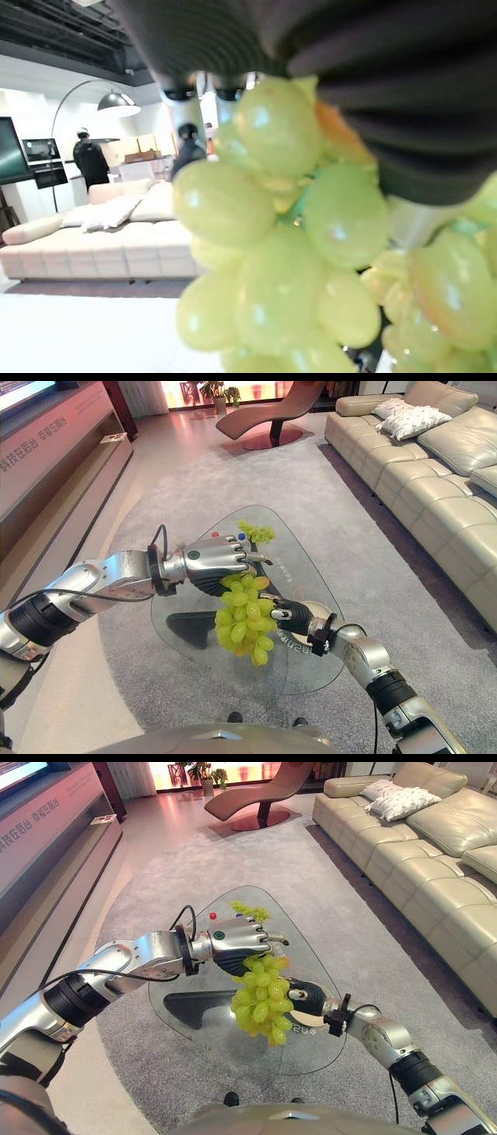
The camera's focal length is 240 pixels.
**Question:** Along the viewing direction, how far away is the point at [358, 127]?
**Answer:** around 62 mm

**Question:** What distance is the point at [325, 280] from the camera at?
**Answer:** around 78 mm

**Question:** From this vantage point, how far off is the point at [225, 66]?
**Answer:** around 79 mm

